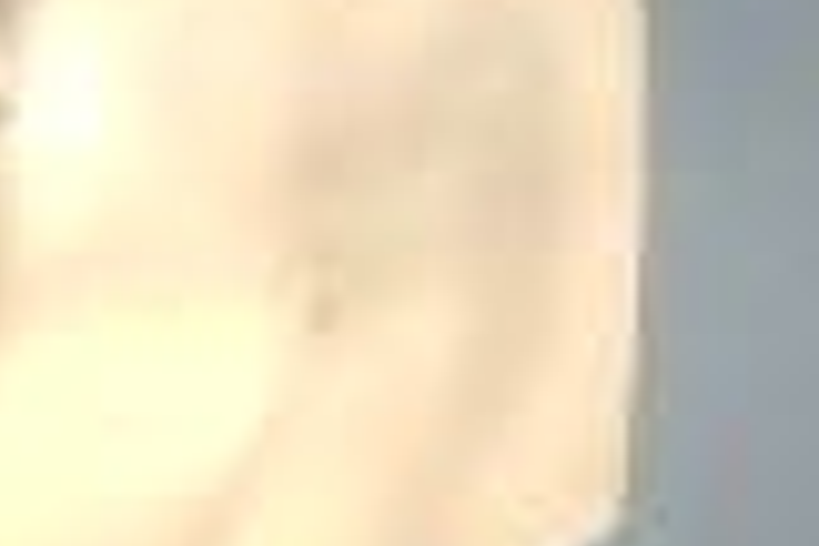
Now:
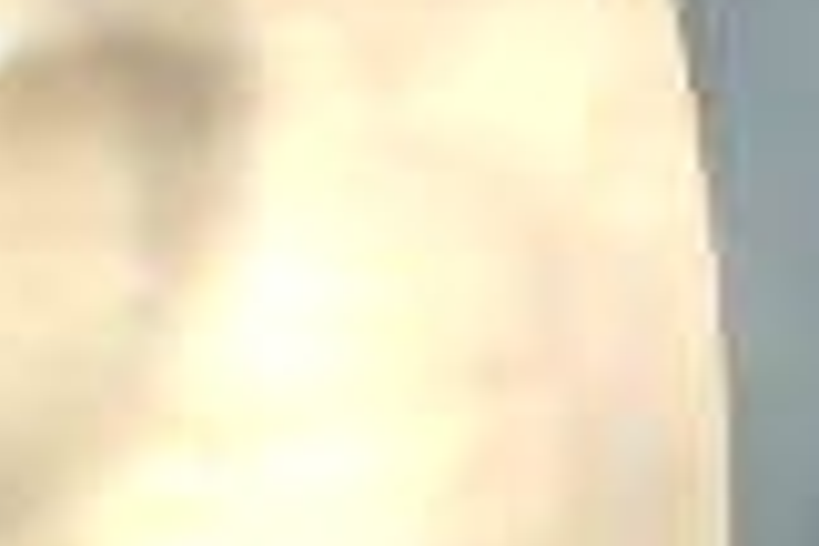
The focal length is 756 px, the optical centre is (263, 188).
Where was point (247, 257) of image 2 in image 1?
out of view
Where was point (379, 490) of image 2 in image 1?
[146, 365]
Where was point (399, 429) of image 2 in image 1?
[167, 265]
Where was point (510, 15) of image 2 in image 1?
out of view
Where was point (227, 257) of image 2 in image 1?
out of view
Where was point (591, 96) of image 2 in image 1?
out of view
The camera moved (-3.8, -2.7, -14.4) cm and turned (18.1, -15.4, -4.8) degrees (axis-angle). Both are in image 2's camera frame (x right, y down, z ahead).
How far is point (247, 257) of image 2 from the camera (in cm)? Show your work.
Match in image 1: out of view, so can't triangulate
Depth: about 30.8 cm
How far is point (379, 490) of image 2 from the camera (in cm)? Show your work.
Match in image 1: (146, 365)
Lens distortion: too large to triangulate
Depth: about 32.1 cm
